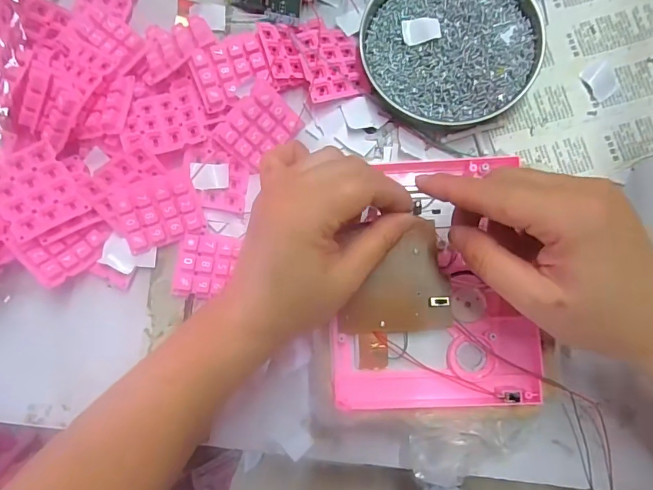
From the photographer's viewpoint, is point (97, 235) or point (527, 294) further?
point (97, 235)

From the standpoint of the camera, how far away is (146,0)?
1.237 ft

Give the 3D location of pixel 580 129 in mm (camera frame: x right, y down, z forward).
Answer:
(198, -90, 337)

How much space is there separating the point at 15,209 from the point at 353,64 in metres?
0.272

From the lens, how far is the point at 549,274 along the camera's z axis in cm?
21.0

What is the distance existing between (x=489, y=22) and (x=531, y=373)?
263mm

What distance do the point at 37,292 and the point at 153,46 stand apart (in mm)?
215

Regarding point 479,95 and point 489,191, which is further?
point 479,95

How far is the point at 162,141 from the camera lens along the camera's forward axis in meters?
0.325

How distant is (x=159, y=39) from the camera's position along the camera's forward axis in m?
0.348

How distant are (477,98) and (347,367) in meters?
0.225

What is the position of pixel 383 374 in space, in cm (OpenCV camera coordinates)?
(3.9, 8.8, 29.4)

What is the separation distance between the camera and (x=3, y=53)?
12.03 inches

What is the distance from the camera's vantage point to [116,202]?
0.315m

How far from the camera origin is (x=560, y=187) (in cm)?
19.3

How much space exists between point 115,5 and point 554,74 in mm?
367

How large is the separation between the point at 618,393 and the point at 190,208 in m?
0.333

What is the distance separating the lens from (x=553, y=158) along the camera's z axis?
335 mm

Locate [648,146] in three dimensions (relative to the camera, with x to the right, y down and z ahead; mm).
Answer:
(247, -75, 332)

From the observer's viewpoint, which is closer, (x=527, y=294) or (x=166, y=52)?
(x=527, y=294)

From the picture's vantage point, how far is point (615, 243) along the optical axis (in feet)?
0.631
